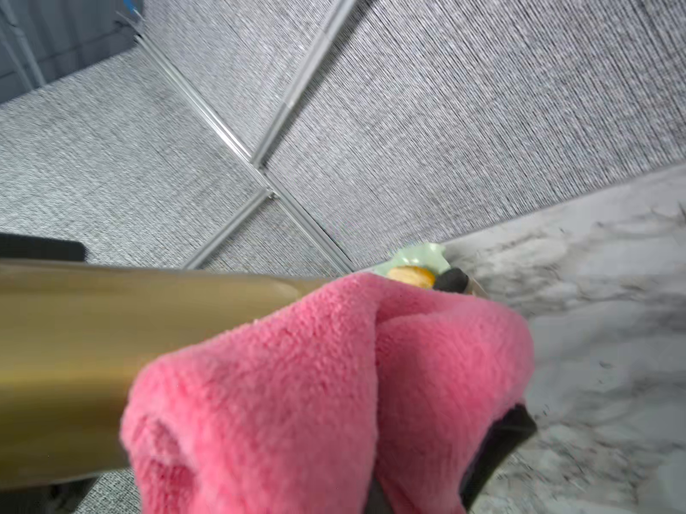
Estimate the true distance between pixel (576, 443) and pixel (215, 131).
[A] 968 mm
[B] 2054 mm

A

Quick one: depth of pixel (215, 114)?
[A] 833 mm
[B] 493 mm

A

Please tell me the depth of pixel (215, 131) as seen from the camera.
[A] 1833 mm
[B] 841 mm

B

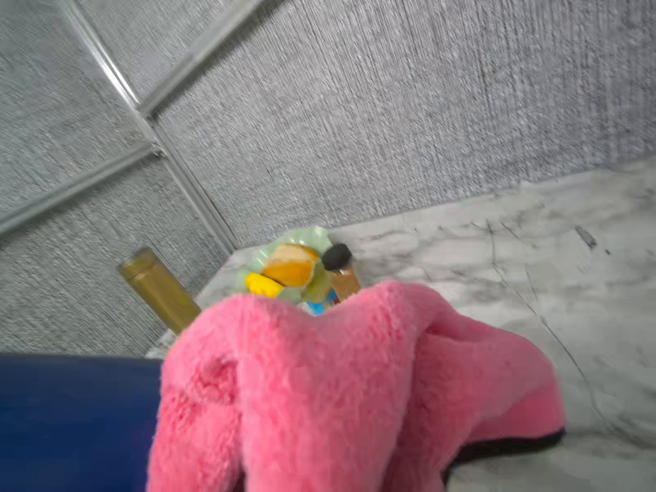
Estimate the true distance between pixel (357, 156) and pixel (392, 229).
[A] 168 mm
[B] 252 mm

A

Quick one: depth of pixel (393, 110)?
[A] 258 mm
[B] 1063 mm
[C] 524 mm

C

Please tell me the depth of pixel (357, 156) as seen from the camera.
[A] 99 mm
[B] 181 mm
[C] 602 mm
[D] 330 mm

C

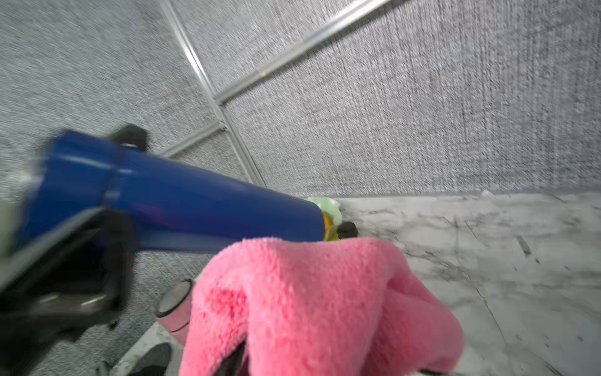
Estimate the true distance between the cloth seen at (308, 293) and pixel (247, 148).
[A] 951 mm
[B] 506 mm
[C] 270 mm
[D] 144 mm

A

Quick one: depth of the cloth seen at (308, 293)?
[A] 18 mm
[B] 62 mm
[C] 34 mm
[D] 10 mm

B

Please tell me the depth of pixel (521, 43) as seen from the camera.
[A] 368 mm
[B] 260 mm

A

